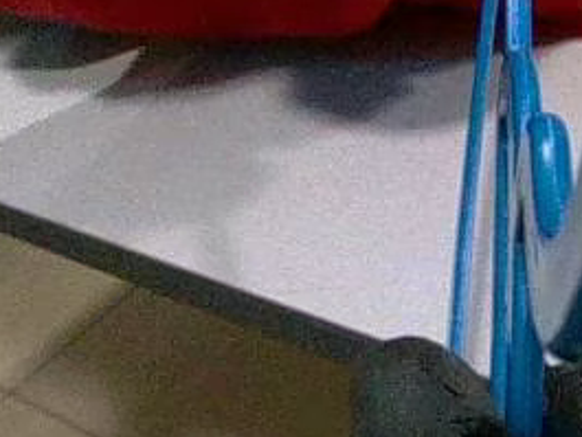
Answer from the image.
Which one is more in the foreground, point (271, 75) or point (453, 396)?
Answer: Point (453, 396)
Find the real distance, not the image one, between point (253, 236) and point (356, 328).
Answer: 5.7 cm
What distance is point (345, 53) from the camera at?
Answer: 36.9 cm
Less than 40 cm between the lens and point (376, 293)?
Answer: Yes
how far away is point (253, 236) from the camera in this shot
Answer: 28.9 cm
